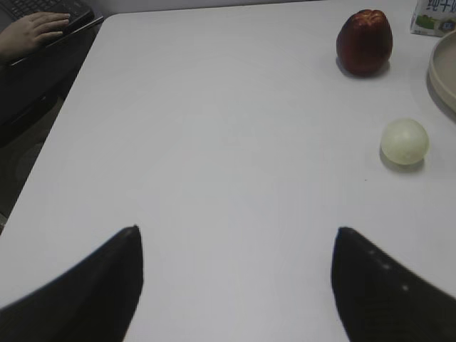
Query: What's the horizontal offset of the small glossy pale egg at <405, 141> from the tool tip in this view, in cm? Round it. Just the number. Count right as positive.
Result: 19
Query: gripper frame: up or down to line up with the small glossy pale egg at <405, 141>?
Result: down
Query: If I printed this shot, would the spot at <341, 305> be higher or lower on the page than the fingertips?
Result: lower
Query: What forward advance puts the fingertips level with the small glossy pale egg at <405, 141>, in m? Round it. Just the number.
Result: 0.27
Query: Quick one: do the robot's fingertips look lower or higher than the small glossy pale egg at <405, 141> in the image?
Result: lower
